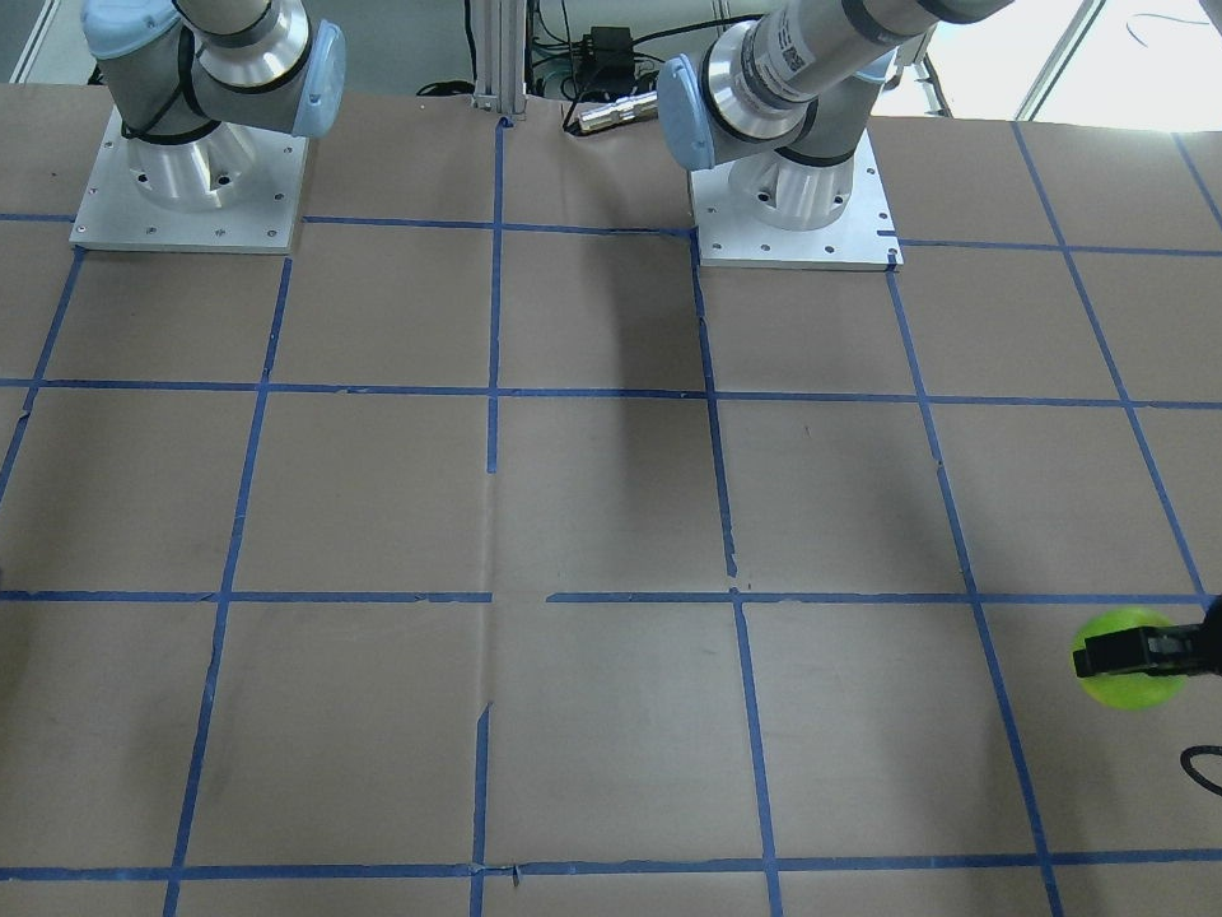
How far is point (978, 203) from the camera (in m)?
1.152
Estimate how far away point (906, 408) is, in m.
0.987
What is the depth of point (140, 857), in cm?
72.3
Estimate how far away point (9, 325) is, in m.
0.988
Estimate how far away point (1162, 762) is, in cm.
80.2
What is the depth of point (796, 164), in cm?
104.3
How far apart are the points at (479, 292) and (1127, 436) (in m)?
0.744
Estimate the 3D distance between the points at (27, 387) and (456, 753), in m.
0.606
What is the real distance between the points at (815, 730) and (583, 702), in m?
0.211
